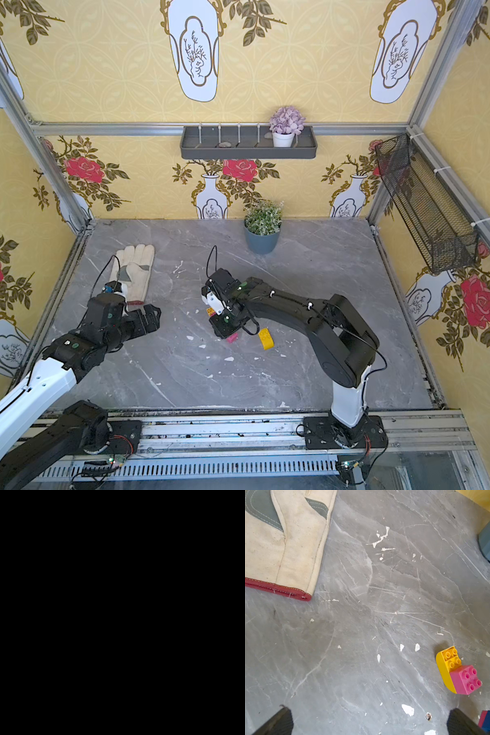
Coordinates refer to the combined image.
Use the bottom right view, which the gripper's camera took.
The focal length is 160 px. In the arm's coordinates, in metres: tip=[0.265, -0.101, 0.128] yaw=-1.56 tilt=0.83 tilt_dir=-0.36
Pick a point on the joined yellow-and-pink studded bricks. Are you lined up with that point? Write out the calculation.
Joined yellow-and-pink studded bricks: pixel (458, 672)
Spot straight below the gripper: (333, 696)
Error right in the picture ≈ 0.176 m
Error up in the picture ≈ 0.028 m
Picture right, in the arm's axes = (cos(yaw), sin(yaw)) = (cos(-1.56), sin(-1.56)) = (0.011, -1.000)
Picture up, in the arm's axes = (-sin(yaw), cos(yaw)) = (1.000, 0.011)
Move = error right × picture right + error up × picture up = 0.176 × (0.011, -1.000) + 0.028 × (1.000, 0.011) = (0.030, -0.176) m
Target = tip + move = (0.265, -0.101) + (0.030, -0.176) = (0.295, -0.277) m
Length of the move = √(0.030² + (-0.176)²) = 0.179 m
Lined up (within 0.02 m)? 0.179 ≥ 0.02, so no
